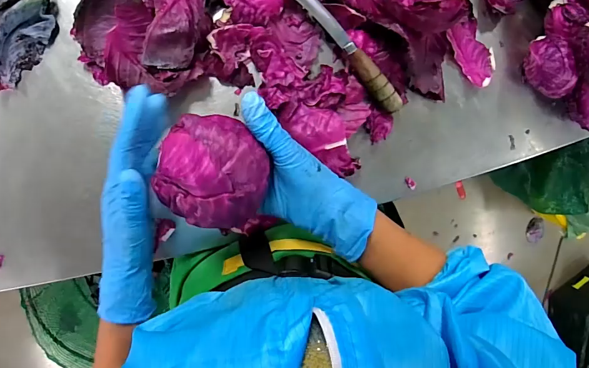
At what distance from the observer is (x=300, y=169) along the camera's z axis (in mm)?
308

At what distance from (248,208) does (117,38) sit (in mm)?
256

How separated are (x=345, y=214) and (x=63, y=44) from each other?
0.387 meters

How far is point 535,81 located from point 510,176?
2.688ft

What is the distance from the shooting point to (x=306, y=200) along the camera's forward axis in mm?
323

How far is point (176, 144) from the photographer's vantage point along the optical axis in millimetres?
286

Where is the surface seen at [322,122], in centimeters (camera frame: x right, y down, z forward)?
(3.0, -6.6, 40.7)

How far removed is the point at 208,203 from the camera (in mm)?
278

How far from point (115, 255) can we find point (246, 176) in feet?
0.444

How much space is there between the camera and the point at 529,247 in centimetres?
147.6

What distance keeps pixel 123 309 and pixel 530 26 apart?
68.7 cm

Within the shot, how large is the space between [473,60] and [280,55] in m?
0.269

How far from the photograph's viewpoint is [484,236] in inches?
56.23

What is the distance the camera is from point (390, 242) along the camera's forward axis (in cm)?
35.0

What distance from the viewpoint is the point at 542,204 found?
3.501 feet

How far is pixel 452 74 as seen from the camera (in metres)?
0.472

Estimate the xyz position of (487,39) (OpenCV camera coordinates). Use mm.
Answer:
(287, -203, 478)

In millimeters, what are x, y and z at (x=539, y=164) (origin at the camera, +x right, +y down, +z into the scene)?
(720, -55, 954)
